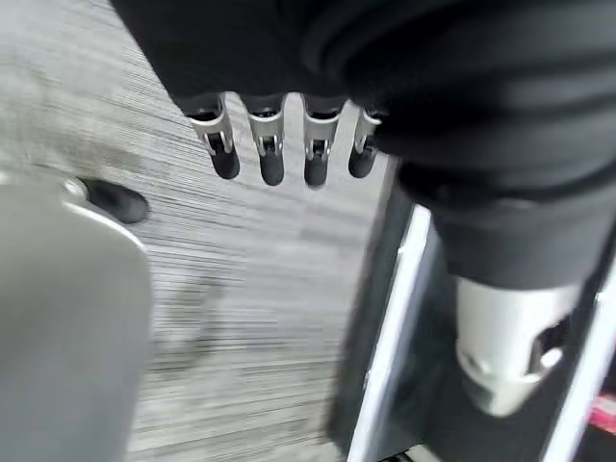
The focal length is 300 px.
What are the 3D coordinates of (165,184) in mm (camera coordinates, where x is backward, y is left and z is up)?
(-557, 274, 117)

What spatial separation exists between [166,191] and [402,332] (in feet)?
2.105

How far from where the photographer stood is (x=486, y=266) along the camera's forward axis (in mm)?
68

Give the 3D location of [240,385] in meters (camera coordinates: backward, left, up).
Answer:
(-0.733, 0.179, -0.333)

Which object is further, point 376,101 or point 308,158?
point 308,158

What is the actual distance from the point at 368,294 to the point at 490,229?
84.6 centimetres

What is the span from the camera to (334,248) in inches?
31.22

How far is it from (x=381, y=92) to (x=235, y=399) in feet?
2.660

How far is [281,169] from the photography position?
0.625 ft

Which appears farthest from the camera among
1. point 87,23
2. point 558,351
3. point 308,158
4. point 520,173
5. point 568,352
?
point 568,352

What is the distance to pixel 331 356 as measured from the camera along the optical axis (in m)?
0.873

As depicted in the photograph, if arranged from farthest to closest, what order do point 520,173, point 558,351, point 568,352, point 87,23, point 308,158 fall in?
1. point 568,352
2. point 87,23
3. point 308,158
4. point 558,351
5. point 520,173

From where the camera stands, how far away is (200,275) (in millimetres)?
628

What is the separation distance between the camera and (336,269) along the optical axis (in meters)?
0.811

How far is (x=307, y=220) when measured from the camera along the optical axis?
0.731 m

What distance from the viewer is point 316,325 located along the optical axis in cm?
81.7

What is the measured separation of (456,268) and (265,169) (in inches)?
5.43

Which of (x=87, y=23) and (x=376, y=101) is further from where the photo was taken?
(x=87, y=23)

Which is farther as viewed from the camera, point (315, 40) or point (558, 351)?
point (558, 351)

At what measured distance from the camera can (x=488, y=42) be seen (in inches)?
1.47

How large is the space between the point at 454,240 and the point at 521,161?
2.7cm

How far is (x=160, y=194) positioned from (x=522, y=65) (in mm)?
609

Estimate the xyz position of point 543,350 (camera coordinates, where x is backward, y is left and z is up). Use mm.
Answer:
(-76, -58, -26)
